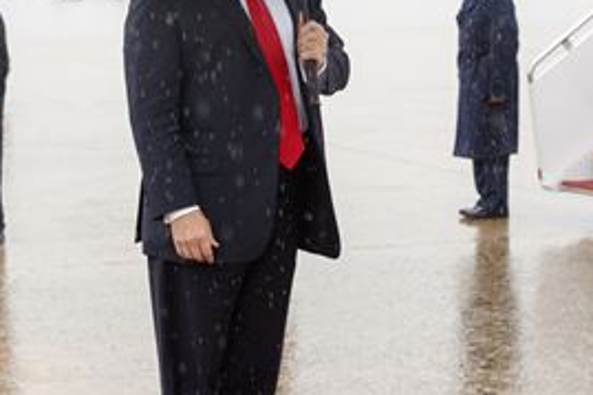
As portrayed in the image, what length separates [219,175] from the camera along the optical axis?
151 inches

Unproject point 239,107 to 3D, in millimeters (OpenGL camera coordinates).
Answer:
(-146, 231, -3835)

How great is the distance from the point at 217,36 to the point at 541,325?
11.8 ft

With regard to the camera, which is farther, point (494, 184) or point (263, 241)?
point (494, 184)

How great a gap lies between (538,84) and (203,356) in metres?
6.22

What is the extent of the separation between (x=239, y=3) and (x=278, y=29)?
0.14 meters

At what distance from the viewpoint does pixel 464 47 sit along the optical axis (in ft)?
33.5

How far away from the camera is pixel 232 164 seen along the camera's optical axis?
384cm

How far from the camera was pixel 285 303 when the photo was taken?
4098mm

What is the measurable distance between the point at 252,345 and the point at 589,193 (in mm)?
5851

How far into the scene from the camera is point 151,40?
3800 mm

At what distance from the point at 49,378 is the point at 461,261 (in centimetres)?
321

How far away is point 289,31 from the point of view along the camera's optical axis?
3987 mm

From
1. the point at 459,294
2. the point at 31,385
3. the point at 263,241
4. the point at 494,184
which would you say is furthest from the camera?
the point at 494,184

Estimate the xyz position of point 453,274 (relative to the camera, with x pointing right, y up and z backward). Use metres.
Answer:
(0.83, -0.41, -8.19)

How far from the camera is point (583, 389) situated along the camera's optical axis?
5.93 m

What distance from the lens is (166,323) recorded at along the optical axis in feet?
13.0

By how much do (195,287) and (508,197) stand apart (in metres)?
6.60

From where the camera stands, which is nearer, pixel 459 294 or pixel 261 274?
pixel 261 274

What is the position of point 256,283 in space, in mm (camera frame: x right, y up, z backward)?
(-106, -229, -4022)

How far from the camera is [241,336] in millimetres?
4071

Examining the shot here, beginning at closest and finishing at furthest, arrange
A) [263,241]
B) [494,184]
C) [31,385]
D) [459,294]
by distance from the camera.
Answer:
[263,241]
[31,385]
[459,294]
[494,184]
